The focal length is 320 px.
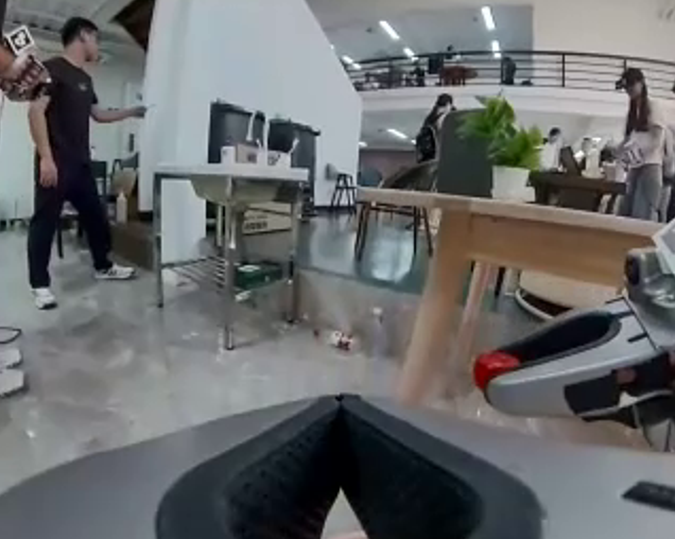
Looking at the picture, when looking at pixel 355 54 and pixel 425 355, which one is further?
pixel 355 54

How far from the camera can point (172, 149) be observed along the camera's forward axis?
5.888ft

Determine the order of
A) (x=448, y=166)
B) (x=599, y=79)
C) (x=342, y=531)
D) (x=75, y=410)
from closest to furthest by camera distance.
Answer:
(x=342, y=531), (x=75, y=410), (x=448, y=166), (x=599, y=79)

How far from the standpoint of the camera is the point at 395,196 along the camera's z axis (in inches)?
14.97

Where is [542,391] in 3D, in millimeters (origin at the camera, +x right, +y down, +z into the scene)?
(114, 70, 159)

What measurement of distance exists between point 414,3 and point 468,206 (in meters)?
7.789

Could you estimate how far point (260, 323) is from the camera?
5.343ft

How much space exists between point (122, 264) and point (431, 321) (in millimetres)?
2661

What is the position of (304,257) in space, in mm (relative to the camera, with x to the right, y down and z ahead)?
(-194, -68, 1881)

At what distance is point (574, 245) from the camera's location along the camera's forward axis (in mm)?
363

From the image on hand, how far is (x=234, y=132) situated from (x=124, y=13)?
2466mm

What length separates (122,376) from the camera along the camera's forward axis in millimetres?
1040

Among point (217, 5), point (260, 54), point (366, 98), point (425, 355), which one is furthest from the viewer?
point (366, 98)

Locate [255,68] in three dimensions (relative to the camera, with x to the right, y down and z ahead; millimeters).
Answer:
(-831, -2028, 2834)

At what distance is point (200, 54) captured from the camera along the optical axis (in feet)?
5.587

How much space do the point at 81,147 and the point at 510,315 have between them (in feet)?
7.787

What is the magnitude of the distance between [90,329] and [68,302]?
43.9 centimetres

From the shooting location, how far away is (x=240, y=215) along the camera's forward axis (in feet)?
5.020

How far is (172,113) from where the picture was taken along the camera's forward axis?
5.757ft

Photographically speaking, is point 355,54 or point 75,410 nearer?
point 75,410

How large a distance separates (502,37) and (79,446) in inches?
328.84

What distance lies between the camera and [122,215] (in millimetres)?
2532
